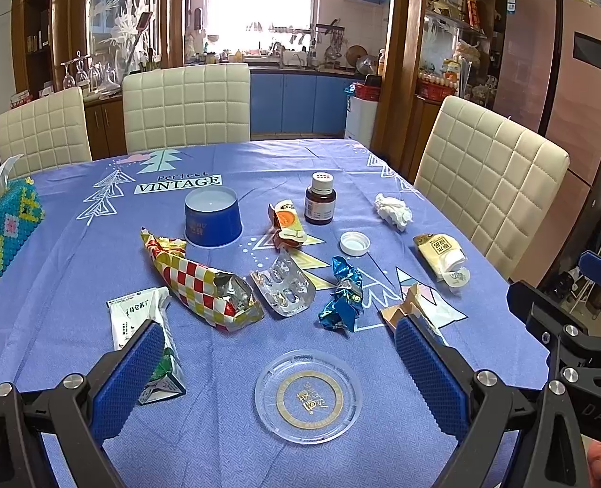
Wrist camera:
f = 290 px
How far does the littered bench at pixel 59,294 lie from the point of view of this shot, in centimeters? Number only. 27
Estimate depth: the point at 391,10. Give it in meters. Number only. 1.47
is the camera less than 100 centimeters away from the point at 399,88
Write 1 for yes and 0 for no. 0
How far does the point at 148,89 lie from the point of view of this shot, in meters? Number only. 0.68
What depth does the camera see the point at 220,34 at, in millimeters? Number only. 2635
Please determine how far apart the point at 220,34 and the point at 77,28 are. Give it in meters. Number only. 2.02
